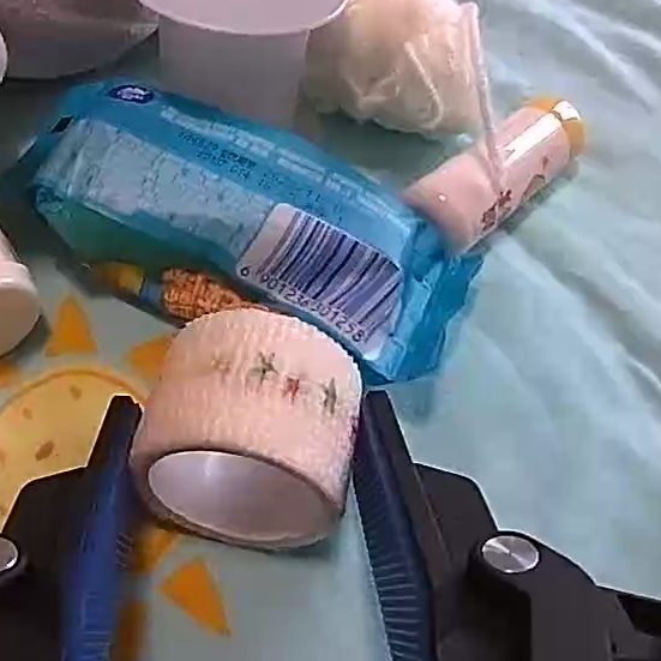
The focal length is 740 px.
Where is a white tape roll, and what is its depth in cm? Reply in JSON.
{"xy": [252, 437], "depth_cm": 9.7}
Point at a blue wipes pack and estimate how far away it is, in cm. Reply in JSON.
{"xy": [240, 215], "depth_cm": 13.6}
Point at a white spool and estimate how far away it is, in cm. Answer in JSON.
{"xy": [234, 23], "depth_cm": 14.5}
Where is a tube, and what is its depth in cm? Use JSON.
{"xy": [504, 173], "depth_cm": 16.2}
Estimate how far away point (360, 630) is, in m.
0.11
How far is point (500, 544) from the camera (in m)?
0.08
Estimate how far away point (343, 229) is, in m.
0.14
